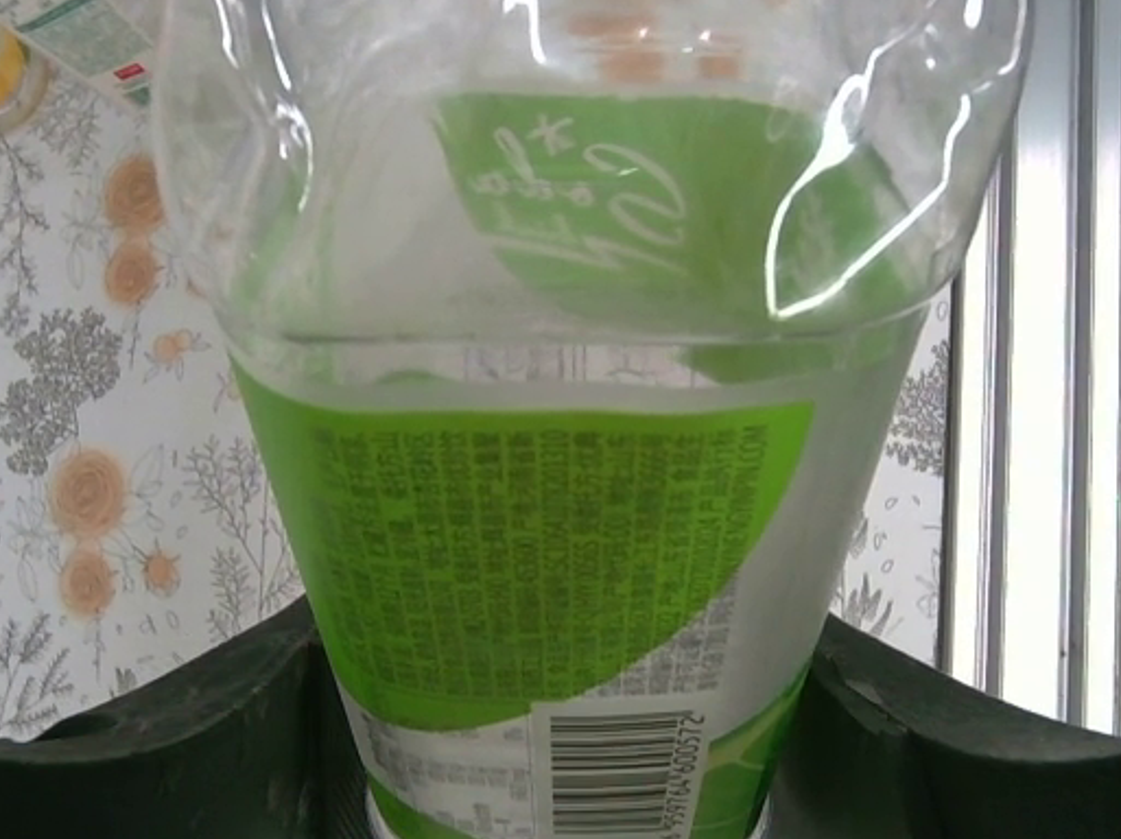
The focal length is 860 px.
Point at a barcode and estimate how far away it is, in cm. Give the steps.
Pixel: (619, 774)
Edges: (536, 781), (698, 781)
Size in pixels = 698 - 536 = 162 px
Actual size: about 1.7 cm
Depth = focal length * actual size / size in pixels = 860 * 1.7 / 162 = 9.0 cm
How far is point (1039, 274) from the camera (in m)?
0.339
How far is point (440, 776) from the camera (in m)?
0.089
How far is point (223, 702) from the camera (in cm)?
7.8
